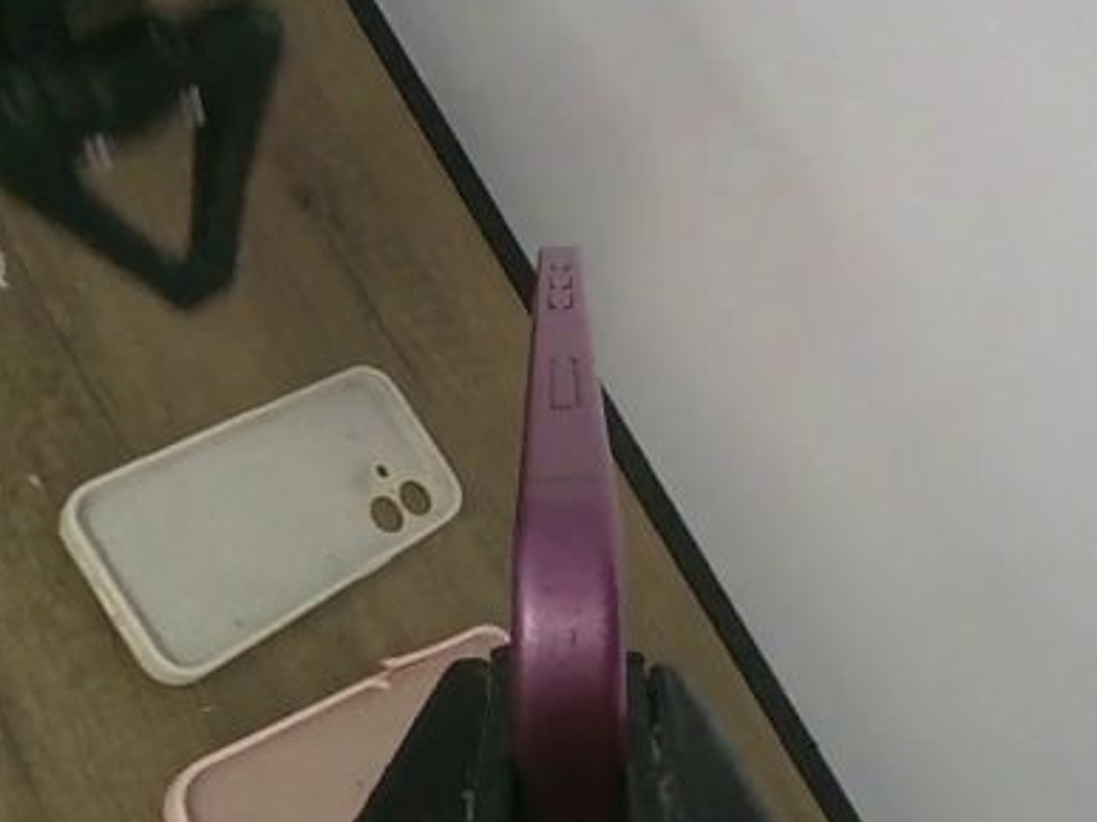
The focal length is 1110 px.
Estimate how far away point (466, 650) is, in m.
0.44
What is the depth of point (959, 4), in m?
0.43
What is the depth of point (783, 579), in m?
0.56
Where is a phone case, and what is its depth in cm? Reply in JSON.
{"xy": [211, 542], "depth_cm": 39.5}
